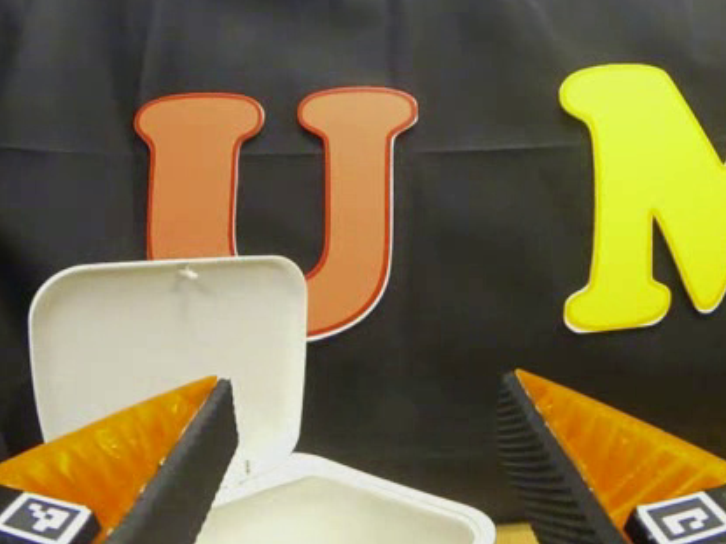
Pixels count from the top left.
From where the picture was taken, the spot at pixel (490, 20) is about 20.2 inches away.
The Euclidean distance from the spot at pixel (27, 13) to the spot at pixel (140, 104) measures 9.1 inches.
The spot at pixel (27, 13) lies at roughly 21.1 inches from the camera.
